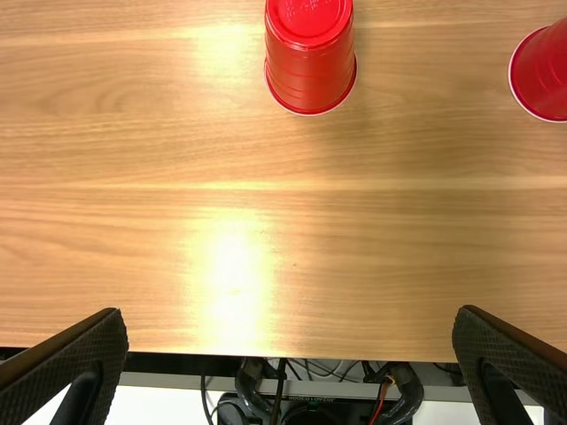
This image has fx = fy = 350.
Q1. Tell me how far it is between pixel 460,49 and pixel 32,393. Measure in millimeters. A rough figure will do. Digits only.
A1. 407

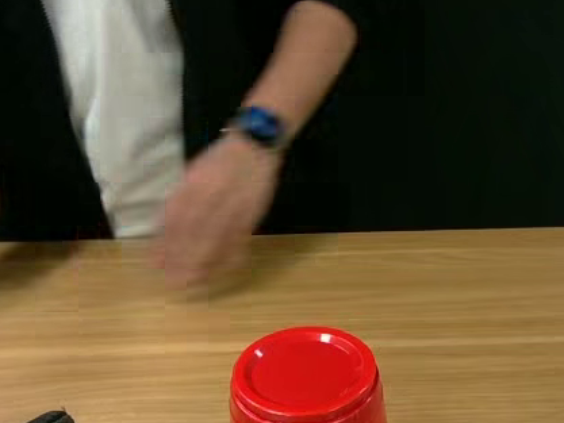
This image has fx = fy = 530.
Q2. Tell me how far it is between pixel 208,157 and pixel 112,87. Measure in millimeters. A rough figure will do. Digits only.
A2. 182

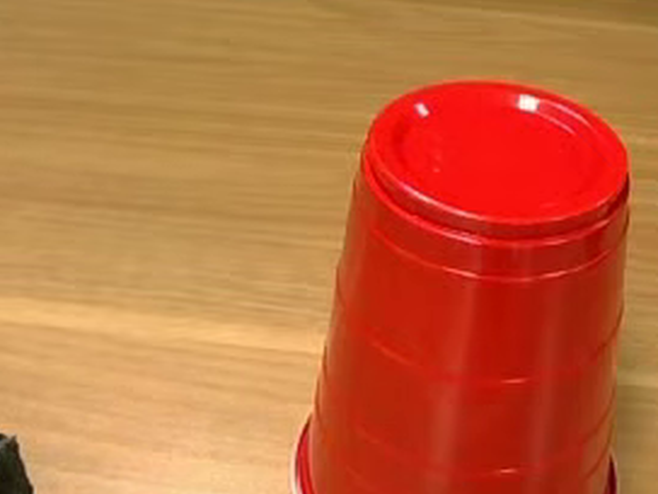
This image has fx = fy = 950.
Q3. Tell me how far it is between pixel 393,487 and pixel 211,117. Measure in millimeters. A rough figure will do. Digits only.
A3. 245

